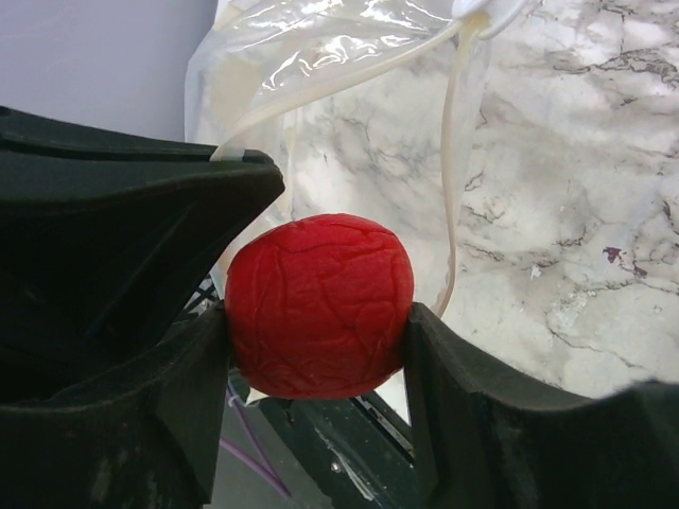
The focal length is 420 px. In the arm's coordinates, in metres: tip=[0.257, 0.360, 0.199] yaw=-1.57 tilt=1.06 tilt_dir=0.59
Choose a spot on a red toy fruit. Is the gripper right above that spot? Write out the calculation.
Red toy fruit: at (319, 291)
Where the gripper would land: (527, 271)
Gap right in the picture ≈ 0.020 m (measured parallel to the ground, though from here the point appears left of the landing spot)
Gap up in the picture ≈ 0.011 m (measured parallel to the ground, though from here the point appears below the landing spot)
Picture right, in the arm's axes = (cos(yaw), sin(yaw)) = (cos(-1.57), sin(-1.57)) = (0.001, -1.000)
Picture up, in the arm's axes = (-sin(yaw), cos(yaw)) = (1.000, 0.001)
Move = gap right × picture right + gap up × picture up = 0.020 × (0.001, -1.000) + 0.011 × (1.000, 0.001) = (0.011, -0.020) m
New position = tip + move = (0.257, 0.360) + (0.011, -0.020) = (0.268, 0.340) m
Distance to move = √(0.011² + (-0.020)²) = 0.023 m
Lined up (within 0.02 m)? 0.023 ≥ 0.02, so no
